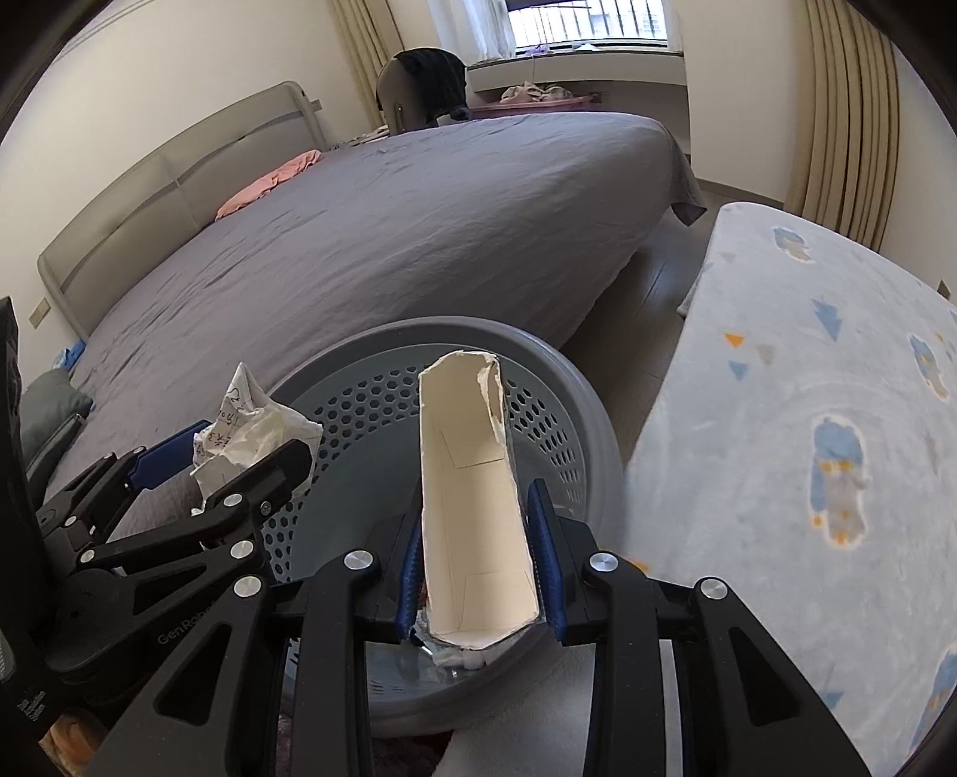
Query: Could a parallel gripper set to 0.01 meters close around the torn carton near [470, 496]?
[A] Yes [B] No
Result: B
